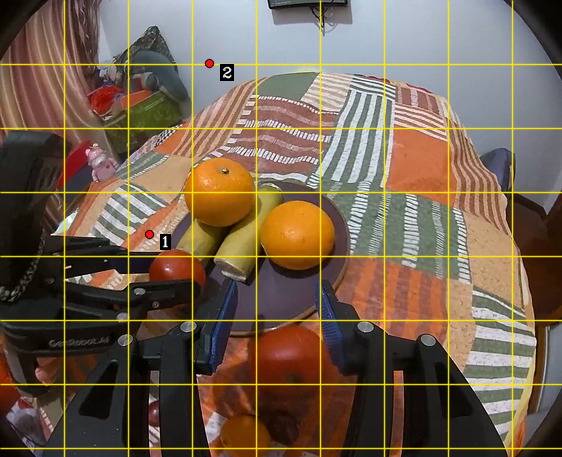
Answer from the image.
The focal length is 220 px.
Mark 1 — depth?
26.8 centimetres.
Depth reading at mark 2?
102.8 centimetres.
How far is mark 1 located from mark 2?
134.4 centimetres.
